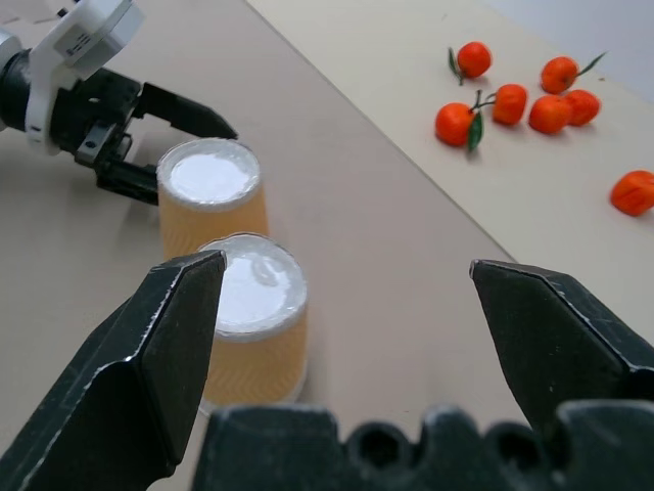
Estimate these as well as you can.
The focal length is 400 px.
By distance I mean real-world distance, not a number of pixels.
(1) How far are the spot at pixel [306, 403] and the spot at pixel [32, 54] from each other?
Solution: 25 centimeters
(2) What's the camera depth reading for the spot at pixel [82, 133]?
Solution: 26 centimeters
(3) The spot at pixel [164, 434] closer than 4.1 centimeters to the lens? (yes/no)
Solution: no
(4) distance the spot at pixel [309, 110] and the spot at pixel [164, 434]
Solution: 38 centimeters
